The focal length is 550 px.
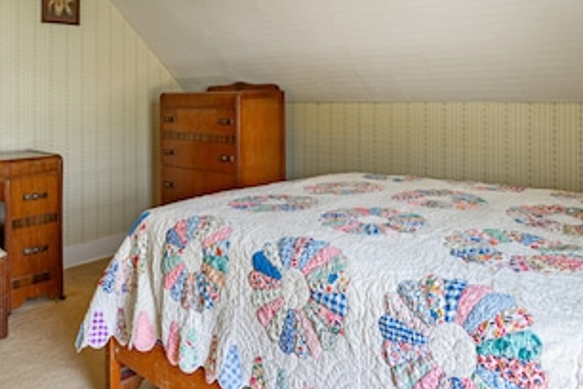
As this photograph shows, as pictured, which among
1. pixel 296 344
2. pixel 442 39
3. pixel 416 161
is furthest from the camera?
pixel 416 161

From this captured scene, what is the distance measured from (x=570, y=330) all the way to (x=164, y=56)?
11.5ft

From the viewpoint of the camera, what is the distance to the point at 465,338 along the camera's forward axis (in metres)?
1.23

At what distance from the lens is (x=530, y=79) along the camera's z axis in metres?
2.74

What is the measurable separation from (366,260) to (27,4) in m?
2.95

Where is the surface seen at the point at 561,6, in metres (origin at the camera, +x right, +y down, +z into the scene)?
(1.11, -0.78, 2.27)

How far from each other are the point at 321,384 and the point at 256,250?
40cm

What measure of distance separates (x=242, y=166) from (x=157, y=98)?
4.07ft

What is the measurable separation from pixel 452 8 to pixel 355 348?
1.74 meters

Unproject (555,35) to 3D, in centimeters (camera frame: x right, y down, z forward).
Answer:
(115, -71, 242)

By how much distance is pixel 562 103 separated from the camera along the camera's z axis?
282 centimetres

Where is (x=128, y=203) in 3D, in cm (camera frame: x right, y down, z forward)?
(-124, 5, 410)

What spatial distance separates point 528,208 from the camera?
83.0 inches

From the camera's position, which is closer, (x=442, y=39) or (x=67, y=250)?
(x=442, y=39)

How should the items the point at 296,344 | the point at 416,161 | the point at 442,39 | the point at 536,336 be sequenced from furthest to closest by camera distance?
1. the point at 416,161
2. the point at 442,39
3. the point at 296,344
4. the point at 536,336

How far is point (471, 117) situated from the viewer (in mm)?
3098

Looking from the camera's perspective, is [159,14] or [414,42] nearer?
[414,42]

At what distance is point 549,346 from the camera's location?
1128 millimetres

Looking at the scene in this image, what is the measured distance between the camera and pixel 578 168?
111 inches

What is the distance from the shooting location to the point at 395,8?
2.64 meters

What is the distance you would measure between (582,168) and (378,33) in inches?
47.1

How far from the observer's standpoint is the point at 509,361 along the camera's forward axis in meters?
1.17

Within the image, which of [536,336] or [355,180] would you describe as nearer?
[536,336]
